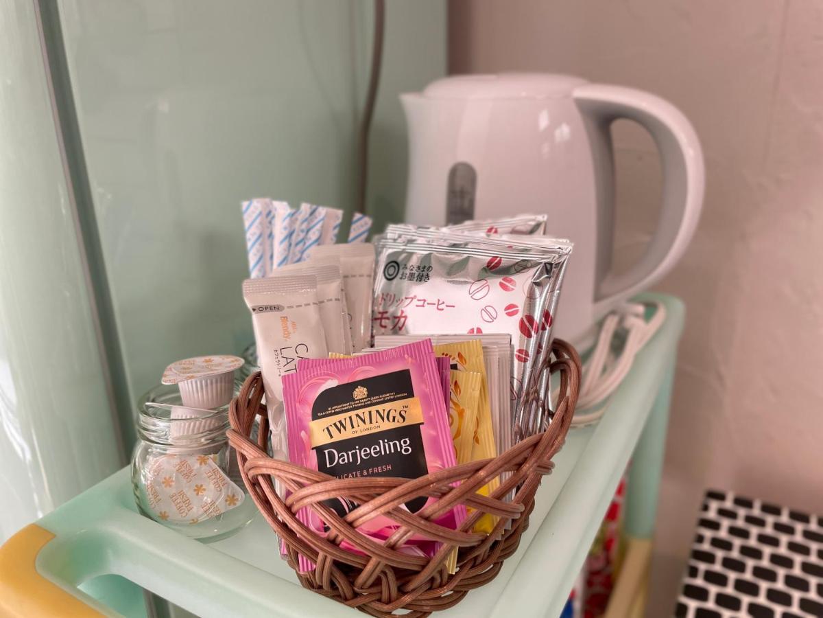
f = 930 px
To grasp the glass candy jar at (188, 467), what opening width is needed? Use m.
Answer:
around 0.050 m
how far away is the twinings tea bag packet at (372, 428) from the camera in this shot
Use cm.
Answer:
around 39.0 cm
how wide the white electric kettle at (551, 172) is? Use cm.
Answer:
around 19.6 cm
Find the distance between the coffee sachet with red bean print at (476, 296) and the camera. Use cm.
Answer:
around 45.3 cm
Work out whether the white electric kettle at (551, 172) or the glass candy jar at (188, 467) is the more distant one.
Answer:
the white electric kettle
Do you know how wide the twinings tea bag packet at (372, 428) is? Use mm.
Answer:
around 69 mm
